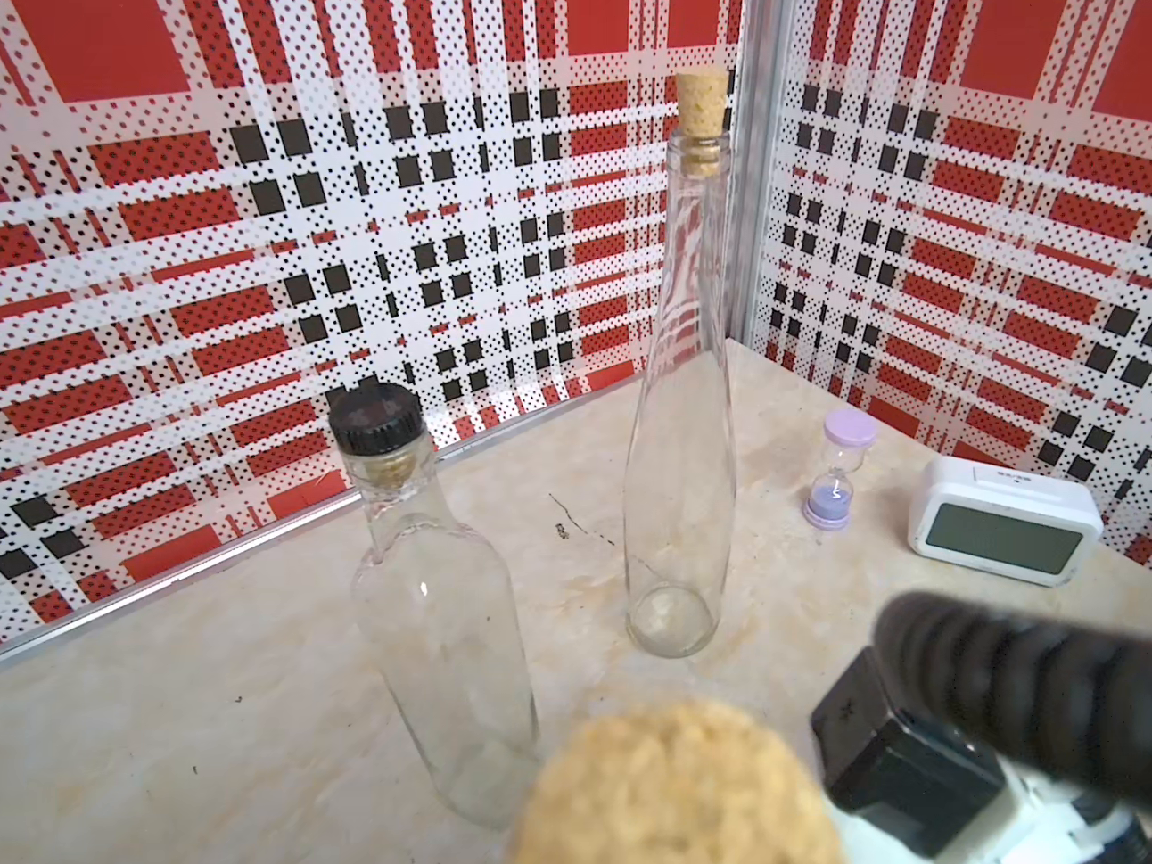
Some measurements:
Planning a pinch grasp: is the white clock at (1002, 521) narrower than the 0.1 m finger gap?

yes

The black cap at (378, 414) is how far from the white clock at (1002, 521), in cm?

~47.2 cm

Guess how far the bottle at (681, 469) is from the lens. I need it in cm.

~35.4 cm

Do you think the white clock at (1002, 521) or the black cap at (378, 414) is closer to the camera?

the black cap

